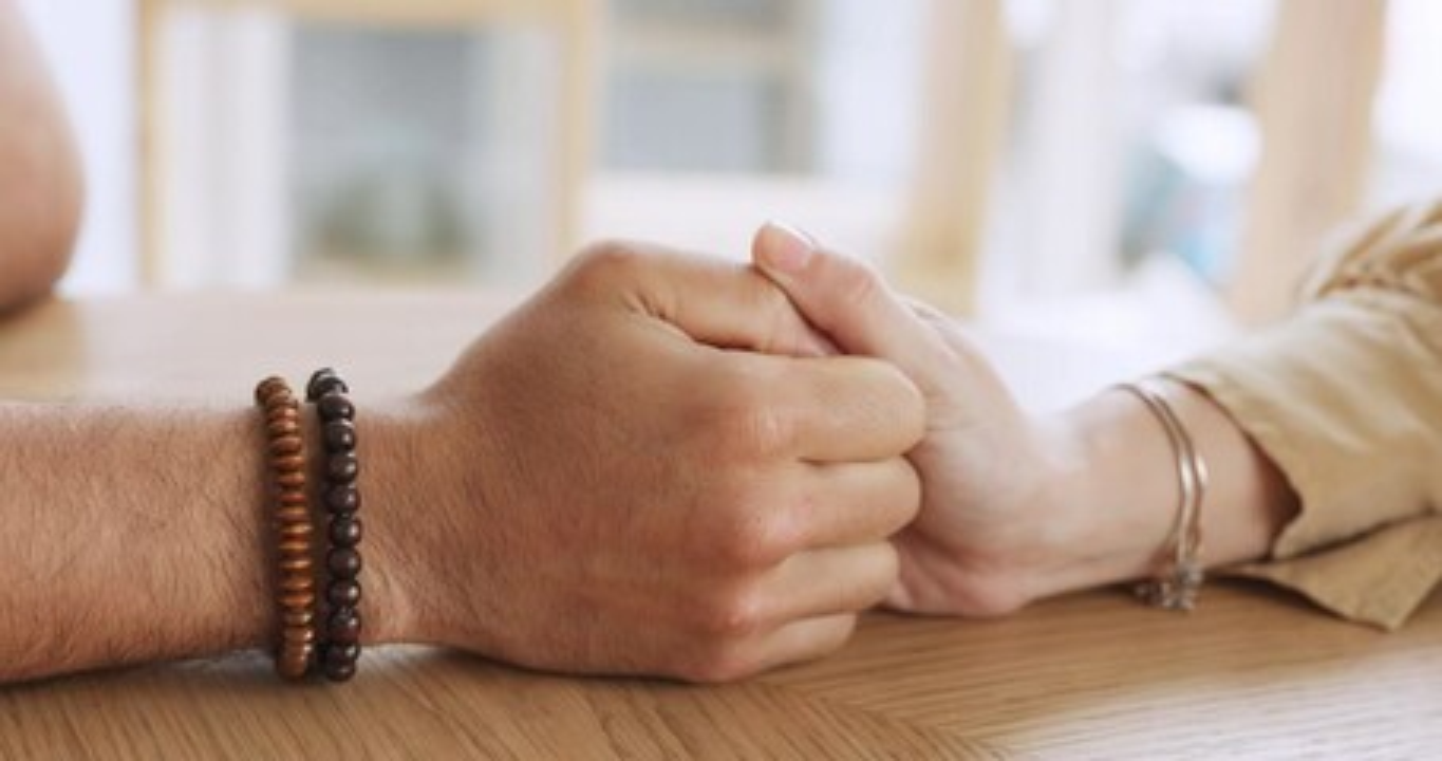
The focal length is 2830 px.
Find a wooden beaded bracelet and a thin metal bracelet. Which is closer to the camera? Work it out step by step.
Wooden beaded bracelet: pixel (340, 524), depth ≈ 60.6 cm
Thin metal bracelet: pixel (1186, 515), depth ≈ 70.9 cm
Compare the depths: 60.6 < 70.9
Answer: wooden beaded bracelet
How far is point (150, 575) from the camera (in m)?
0.603
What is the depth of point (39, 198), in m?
0.805
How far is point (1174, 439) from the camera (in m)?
0.716
